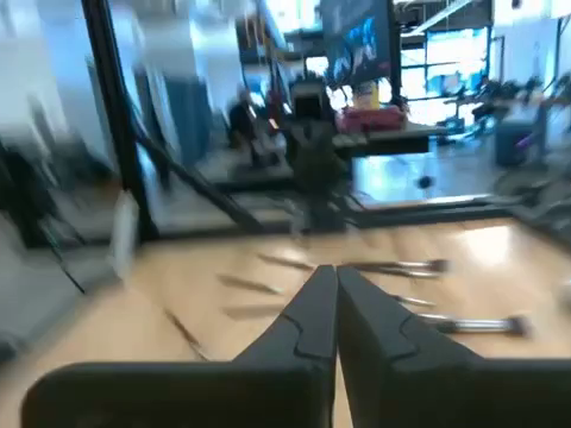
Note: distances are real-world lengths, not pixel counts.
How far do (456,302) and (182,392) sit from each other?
0.486m

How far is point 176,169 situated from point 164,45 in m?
3.551

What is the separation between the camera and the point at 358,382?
0.081 metres

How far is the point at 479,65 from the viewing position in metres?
4.219

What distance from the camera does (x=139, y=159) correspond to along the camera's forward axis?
742 mm

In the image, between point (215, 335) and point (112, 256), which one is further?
point (112, 256)

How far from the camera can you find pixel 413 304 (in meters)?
0.469

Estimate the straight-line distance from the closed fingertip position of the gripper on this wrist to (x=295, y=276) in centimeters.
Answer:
47.7

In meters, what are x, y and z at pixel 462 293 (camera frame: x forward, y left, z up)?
(0.479, -0.224, -0.100)

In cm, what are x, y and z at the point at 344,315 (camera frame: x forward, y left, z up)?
(8.9, -1.4, -2.4)

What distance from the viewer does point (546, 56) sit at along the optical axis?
3.969 metres

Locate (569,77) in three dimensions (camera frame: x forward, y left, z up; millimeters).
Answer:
(3775, -2880, 1382)

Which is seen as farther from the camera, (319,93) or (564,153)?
(564,153)

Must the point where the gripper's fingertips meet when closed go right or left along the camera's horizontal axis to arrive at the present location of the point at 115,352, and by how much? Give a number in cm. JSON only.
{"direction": "left", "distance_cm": 20.8}

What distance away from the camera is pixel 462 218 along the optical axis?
0.734 meters

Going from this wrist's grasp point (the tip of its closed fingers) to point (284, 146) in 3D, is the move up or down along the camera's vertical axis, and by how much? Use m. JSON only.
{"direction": "up", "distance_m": 0.123}

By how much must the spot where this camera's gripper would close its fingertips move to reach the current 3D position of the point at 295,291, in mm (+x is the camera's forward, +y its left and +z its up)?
(426, 0, -89)

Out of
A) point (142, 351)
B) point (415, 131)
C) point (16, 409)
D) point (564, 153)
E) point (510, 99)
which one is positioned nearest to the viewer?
point (16, 409)

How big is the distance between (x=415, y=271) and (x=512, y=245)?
0.180 m

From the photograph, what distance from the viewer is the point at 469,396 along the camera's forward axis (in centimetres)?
4.1

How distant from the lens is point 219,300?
53.3 centimetres

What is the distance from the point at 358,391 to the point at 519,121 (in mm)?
4632

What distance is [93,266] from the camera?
27.65 inches

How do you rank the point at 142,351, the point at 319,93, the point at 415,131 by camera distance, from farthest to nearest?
the point at 415,131 > the point at 319,93 > the point at 142,351

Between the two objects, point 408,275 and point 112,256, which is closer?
point 408,275

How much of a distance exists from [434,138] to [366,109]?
20.5 centimetres

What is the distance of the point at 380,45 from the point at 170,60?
329.2 cm
